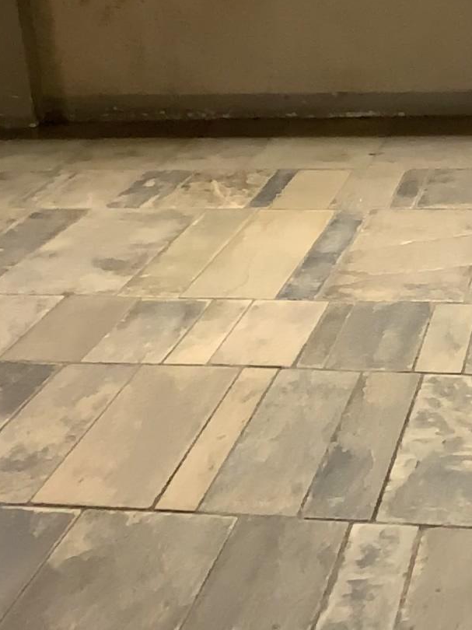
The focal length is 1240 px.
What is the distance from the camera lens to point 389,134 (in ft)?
11.9

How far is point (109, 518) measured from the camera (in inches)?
67.9

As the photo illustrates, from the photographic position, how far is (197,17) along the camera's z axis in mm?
3791

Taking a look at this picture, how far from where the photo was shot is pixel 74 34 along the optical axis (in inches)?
154

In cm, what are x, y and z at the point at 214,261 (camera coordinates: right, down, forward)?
(-5, -11, 263)

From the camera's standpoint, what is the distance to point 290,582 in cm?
153

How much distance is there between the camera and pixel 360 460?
1794 mm

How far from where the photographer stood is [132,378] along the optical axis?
6.99ft

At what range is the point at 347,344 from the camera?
2.18 meters

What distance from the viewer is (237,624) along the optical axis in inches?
57.8

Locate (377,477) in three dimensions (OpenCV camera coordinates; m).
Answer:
(0.20, 0.23, 1.74)
